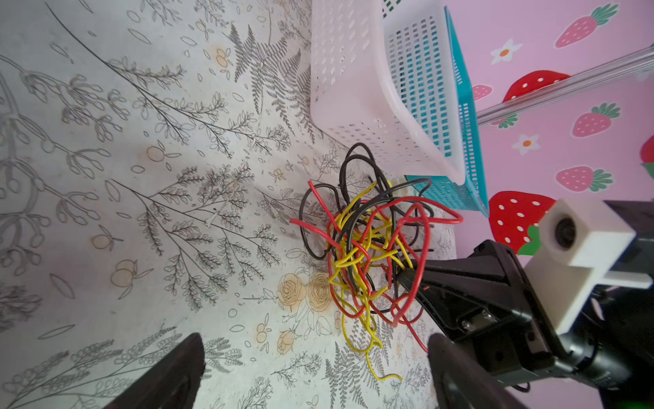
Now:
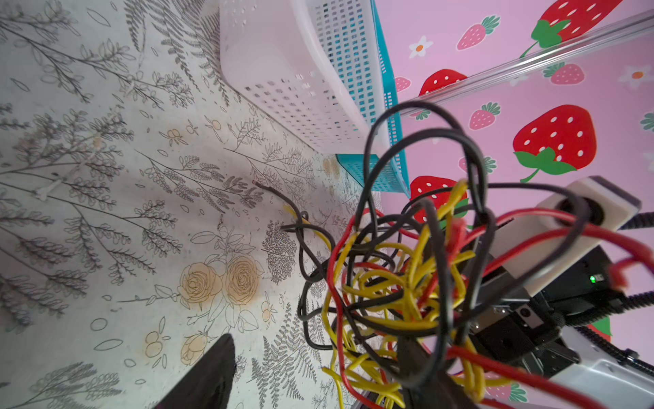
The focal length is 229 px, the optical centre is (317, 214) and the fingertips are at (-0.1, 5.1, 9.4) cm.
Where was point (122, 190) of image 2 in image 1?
[247, 217]
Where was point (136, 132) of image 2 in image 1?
[256, 174]
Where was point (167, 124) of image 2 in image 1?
[273, 165]
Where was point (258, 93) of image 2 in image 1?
[339, 131]
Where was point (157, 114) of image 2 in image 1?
[268, 159]
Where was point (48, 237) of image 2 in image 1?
[210, 251]
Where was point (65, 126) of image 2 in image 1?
[220, 176]
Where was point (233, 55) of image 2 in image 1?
[321, 104]
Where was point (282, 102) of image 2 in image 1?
[359, 137]
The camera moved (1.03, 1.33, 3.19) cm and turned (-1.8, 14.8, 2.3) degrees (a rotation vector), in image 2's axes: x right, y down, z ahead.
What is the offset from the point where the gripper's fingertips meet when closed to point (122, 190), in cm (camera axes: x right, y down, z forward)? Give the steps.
Match in image 1: (247, 217)
Lens distortion: small
Corrected for the turn = (247, 217) rotated by (1.8, -14.8, -2.3) degrees = (175, 214)
Disparity in x = 175 − 122 = 53 px
Pixels from centre = 175 − 317 = -142 px
Depth = (focal length × move right − pixels from centre × move ahead) ÷ disparity = (229 × 1.03 − (-142) × 3.19) ÷ 53 = (235.87 − (-452.98)) ÷ 53 = 688.85 ÷ 53 = 13.0 cm
Right of the camera = (x − centre x) × depth ÷ focal length = (122 − 317) × 13.0 ÷ 229 = -11.1 cm
Down from the camera = (y − centre y) × depth ÷ focal length = (190 − 214) × 13.0 ÷ 229 = -1.4 cm
Offset = (right, down, depth) − fingertips = (-11.1, -1.4, 13.0) − (-0.1, 5.1, 9.4) = (-11.0, -6.5, 3.6) cm
If I closed now, would that point be between the fingertips? no
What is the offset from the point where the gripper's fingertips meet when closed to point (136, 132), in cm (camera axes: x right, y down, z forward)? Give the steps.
Match in image 1: (256, 174)
Lens distortion: small
Corrected for the turn = (256, 174) rotated by (1.8, -14.8, -2.3) degrees = (184, 166)
Disparity in x = 184 − 136 = 48 px
Pixels from centre = 184 − 317 = -133 px
Depth = (focal length × move right − pixels from centre × move ahead) ÷ disparity = (229 × 1.03 − (-133) × 3.19) ÷ 48 = (235.87 − (-424.27)) ÷ 48 = 660.14 ÷ 48 = 13.8 cm
Right of the camera ≈ -10.9 cm
Down from the camera ≈ -4.7 cm
Offset = (right, down, depth) − fingertips = (-10.9, -4.7, 13.8) − (-0.1, 5.1, 9.4) = (-10.8, -9.8, 4.4) cm
If I closed now, would that point be between the fingertips? no
